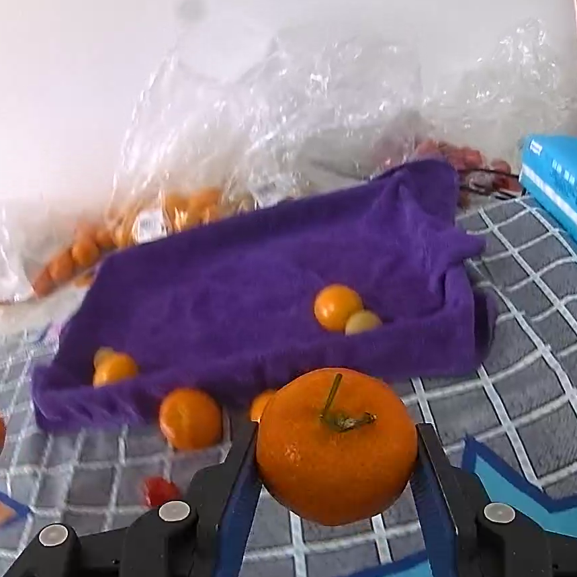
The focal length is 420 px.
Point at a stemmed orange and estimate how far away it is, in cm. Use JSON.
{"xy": [336, 448], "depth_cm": 9.6}
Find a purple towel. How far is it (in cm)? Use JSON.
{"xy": [229, 288], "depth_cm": 36.4}
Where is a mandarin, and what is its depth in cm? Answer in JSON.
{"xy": [191, 419], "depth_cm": 23.7}
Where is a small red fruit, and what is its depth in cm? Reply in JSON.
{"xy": [160, 488], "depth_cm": 21.3}
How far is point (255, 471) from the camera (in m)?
0.10
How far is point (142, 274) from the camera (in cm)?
39.7
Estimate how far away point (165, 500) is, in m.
0.21
